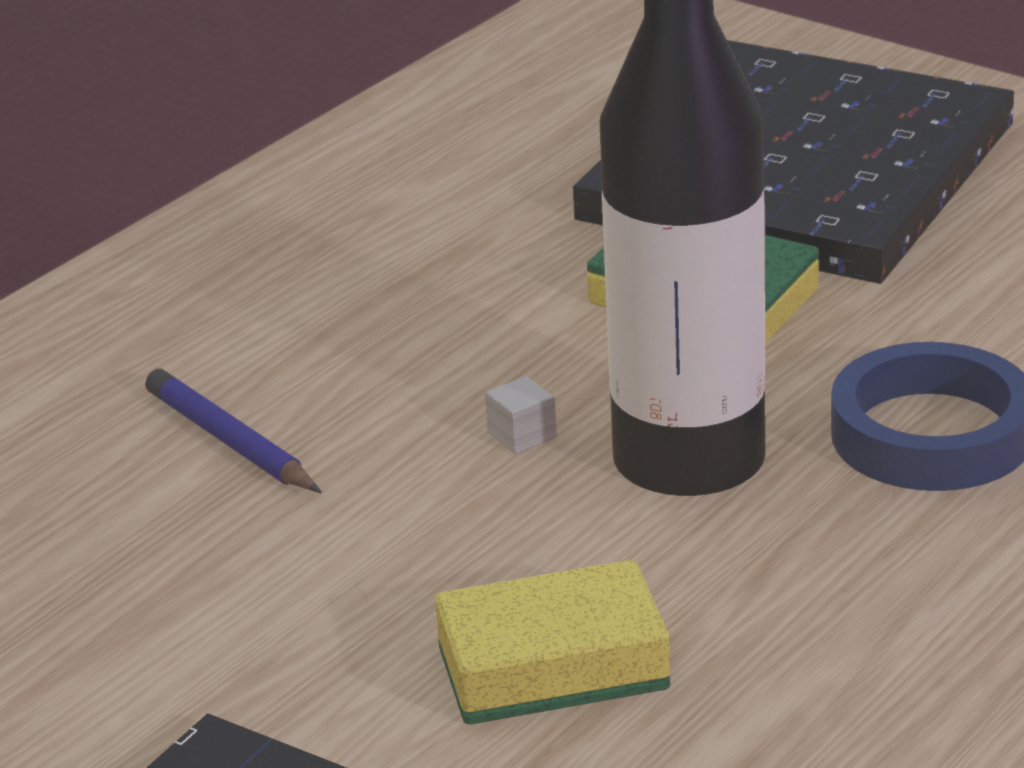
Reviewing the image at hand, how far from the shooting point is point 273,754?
1218mm

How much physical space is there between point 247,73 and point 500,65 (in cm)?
185.0

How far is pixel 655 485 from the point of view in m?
1.386

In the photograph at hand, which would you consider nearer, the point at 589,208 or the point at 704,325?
the point at 704,325

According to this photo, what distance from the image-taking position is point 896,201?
1.577 meters

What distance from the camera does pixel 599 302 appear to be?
1539 millimetres

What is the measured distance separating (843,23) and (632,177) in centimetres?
240.4

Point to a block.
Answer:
(521,414)

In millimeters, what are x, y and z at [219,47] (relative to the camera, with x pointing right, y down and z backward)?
(-379, -436, -3684)

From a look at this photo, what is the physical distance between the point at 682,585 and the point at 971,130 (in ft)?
1.454

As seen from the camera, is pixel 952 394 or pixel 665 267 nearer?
pixel 665 267

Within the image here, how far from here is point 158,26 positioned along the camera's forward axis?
3749mm

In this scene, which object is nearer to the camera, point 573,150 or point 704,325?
point 704,325

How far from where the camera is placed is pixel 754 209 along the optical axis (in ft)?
4.330

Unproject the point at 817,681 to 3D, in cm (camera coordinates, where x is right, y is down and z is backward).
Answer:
(13.5, 13.1, -125.6)

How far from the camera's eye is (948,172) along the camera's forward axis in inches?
63.29

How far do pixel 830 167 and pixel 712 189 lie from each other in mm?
333

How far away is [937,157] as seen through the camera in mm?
1618
